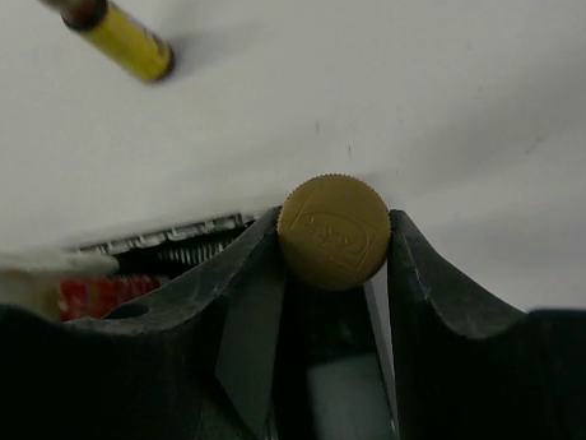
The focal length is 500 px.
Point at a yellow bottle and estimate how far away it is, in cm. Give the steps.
Location: (88, 13)
Endpoints: (83, 36), (109, 0)
Span in pixels = sqrt((109 - 83)^2 + (36 - 0)^2) = 44 px
Real span: about 3.3 cm
Depth = focal length * real span / span in pixels = 500 * 3.3 / 44 = 37.5 cm
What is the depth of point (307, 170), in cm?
42.6
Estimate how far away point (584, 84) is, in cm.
41.1
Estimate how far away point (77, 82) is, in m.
0.472
